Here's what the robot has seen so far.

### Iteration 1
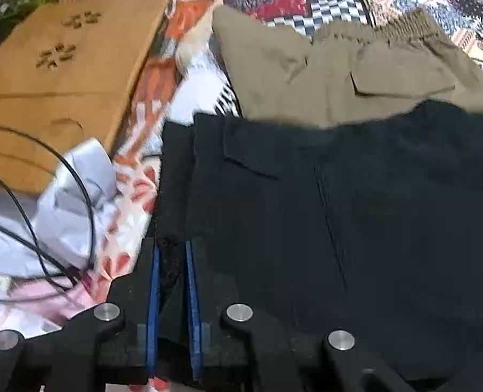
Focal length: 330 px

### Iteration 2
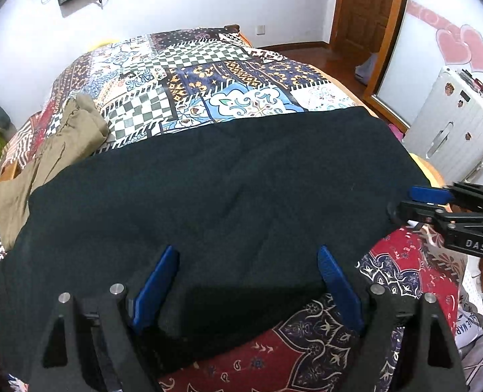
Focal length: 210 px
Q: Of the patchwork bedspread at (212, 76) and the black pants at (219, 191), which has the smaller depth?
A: the black pants
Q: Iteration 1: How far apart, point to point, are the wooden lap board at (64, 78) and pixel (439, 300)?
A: ~51.7 centimeters
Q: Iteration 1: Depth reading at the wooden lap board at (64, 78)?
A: ~41.8 centimeters
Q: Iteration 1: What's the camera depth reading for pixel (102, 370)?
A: ~6.3 centimeters
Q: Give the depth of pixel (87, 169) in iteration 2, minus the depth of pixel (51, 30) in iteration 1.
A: -34.0 centimeters
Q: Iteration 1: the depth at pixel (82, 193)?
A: ~29.7 centimeters
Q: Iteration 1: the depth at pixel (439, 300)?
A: ~16.7 centimeters
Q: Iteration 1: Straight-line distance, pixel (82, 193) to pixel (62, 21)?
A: ~46.2 centimeters
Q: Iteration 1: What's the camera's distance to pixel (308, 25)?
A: ~42.2 centimeters
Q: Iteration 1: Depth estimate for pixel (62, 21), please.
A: ~52.4 centimeters
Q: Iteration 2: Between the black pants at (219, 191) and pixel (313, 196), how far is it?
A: ~7.4 centimeters
